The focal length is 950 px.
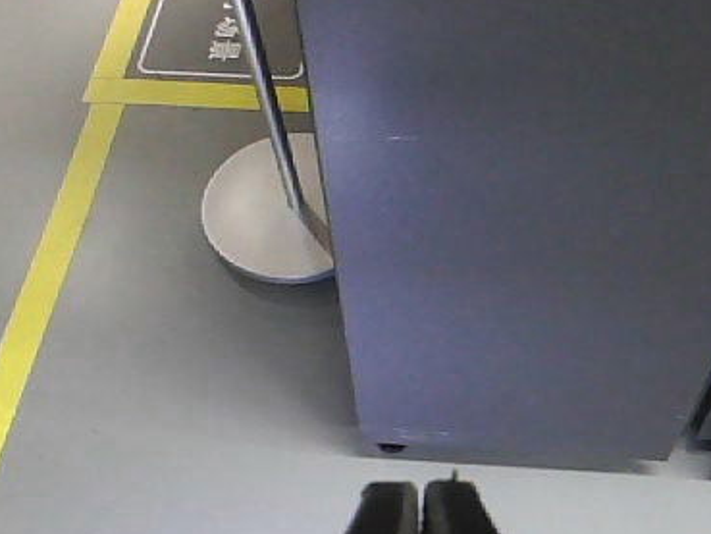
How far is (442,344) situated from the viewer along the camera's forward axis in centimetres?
92.5

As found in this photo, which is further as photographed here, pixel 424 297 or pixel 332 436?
pixel 332 436

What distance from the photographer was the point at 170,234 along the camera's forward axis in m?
1.394

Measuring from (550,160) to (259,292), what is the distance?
0.678 m

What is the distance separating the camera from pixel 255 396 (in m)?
1.223

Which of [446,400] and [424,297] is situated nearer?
[424,297]

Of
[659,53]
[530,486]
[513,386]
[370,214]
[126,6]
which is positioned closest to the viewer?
[659,53]

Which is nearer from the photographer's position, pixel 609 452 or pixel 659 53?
pixel 659 53

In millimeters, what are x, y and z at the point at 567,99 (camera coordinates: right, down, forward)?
(147, -116, 659)

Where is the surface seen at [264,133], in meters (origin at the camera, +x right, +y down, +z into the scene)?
(-0.139, -0.205, 1.502)

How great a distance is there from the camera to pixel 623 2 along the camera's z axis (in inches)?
23.31

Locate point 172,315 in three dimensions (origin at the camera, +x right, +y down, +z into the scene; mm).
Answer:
(-247, 67, 1311)

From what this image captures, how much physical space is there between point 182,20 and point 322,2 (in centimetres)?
110.3

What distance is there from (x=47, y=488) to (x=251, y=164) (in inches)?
20.85

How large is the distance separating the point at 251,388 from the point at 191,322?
0.137 m

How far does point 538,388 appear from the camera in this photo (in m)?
0.970

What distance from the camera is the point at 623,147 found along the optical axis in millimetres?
687

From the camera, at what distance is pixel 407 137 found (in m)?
0.710

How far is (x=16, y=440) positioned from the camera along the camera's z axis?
122.6 cm

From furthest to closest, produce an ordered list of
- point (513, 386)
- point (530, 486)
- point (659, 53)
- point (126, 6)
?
point (126, 6), point (530, 486), point (513, 386), point (659, 53)

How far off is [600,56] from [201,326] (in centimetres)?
79.2

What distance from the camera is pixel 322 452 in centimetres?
116.7

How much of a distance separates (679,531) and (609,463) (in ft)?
0.359
